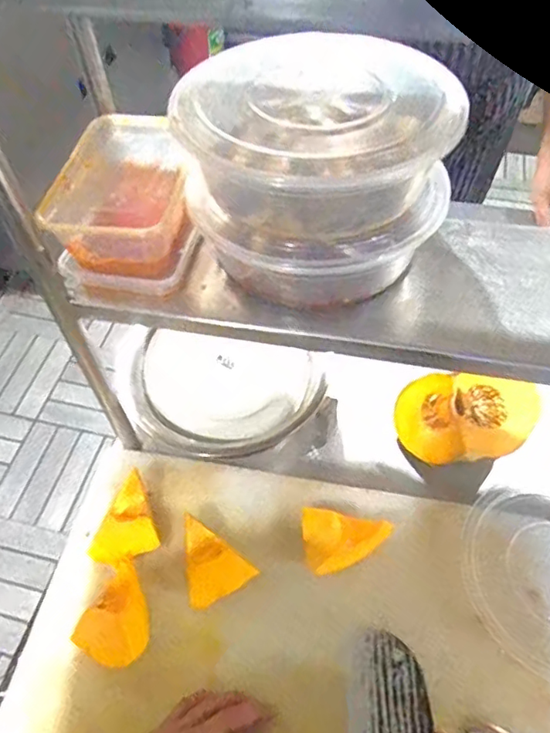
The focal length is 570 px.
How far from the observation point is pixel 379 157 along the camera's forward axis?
0.459 metres

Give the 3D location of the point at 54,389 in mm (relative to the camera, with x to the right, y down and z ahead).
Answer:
(-716, 74, 1834)

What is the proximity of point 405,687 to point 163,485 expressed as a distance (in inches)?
14.35

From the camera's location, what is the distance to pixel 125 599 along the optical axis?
63.4 cm

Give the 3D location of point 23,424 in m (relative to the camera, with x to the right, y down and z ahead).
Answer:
(-0.781, 0.181, 1.755)

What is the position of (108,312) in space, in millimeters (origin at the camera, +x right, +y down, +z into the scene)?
(-168, -54, 570)

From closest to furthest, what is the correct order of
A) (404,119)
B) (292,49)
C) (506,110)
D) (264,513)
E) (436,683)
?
(404,119)
(292,49)
(436,683)
(264,513)
(506,110)

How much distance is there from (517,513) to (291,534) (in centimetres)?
28.6

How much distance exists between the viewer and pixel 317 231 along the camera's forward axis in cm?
47.2

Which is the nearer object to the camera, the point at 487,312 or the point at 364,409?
the point at 487,312

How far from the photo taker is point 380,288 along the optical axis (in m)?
0.546

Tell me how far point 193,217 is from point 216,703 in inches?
18.99

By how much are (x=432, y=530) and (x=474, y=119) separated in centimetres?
96.3

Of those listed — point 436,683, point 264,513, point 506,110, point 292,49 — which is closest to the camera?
point 292,49

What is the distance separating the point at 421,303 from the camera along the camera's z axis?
58.1 cm

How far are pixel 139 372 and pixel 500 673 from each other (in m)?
0.573

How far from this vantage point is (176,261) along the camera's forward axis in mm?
540

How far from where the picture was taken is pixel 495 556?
68.9cm

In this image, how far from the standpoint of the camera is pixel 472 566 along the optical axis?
0.682 meters

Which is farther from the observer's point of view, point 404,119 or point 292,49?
point 292,49

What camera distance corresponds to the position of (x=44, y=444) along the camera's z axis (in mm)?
1695

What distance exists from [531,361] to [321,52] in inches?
13.51
